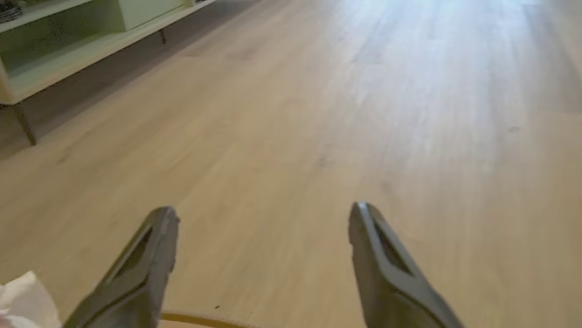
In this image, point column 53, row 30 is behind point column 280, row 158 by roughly five hundred twenty-four millimetres.
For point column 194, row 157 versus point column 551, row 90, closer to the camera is point column 194, row 157.
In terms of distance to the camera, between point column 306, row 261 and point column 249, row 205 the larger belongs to point column 249, row 205.
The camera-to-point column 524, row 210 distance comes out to eight hundred ninety-seven millimetres.
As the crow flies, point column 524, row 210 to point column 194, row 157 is seven hundred seventy-two millimetres.
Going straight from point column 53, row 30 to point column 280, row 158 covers one thousand one hundred seventy-four millimetres.
